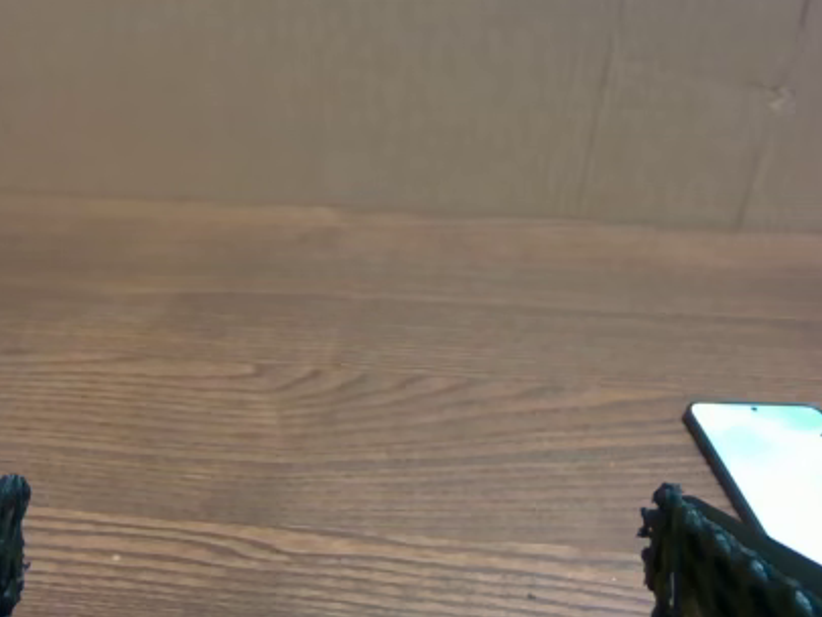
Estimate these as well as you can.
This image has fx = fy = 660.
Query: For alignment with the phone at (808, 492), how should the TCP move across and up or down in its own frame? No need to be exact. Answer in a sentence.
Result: To center the phone at (808, 492) on the tool axis, the gripper moves 9 in right and 6 in down.
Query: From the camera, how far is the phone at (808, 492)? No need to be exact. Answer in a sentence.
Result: The camera is separated from the phone at (808, 492) by 12 in.
